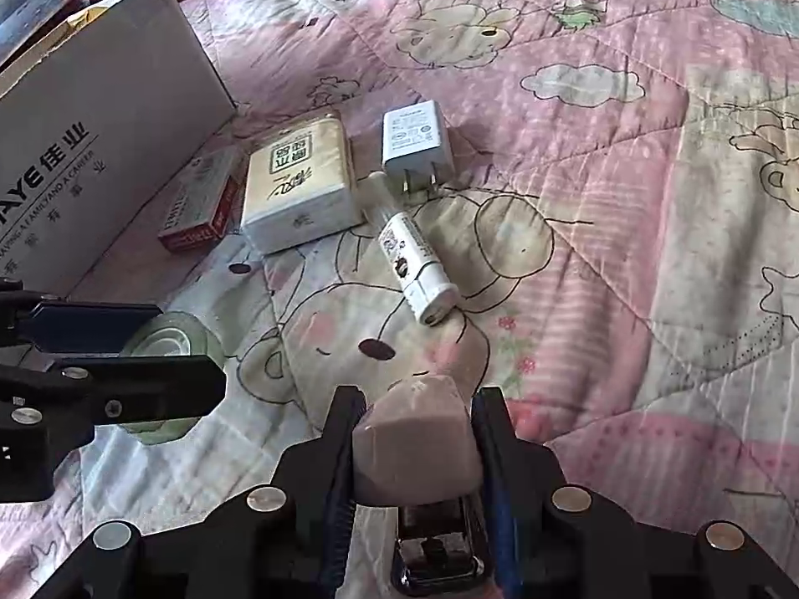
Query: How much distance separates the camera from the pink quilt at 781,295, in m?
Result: 0.153m
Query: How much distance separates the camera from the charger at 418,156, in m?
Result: 0.231m
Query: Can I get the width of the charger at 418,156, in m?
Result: 0.031m
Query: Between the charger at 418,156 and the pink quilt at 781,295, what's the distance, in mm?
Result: 165mm
